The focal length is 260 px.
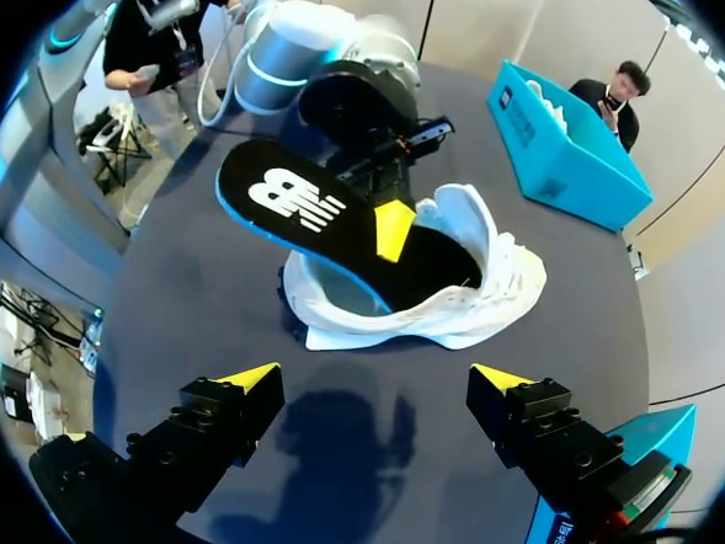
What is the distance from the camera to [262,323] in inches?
10.43

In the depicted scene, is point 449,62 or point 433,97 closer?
point 433,97

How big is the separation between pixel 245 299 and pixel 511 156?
51.7cm

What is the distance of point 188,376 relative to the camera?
23.1 cm

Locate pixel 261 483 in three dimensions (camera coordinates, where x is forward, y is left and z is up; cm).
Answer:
(18.9, 11.0, -22.0)

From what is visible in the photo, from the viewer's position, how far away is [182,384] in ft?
0.740

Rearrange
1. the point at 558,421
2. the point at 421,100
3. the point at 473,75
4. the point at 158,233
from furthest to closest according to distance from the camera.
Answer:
the point at 473,75, the point at 421,100, the point at 158,233, the point at 558,421

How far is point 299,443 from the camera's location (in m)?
0.214

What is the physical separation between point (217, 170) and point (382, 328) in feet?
1.219

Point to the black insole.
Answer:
(324, 212)

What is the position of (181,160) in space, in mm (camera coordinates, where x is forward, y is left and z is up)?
(370, 346, 210)

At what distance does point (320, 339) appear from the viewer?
0.804ft

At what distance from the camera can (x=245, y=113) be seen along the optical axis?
1.422 ft

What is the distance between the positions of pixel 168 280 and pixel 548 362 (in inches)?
20.16

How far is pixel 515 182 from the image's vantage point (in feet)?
1.267

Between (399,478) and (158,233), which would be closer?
(399,478)

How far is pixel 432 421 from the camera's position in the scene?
23.0 centimetres

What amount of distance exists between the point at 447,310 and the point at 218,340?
0.789 feet
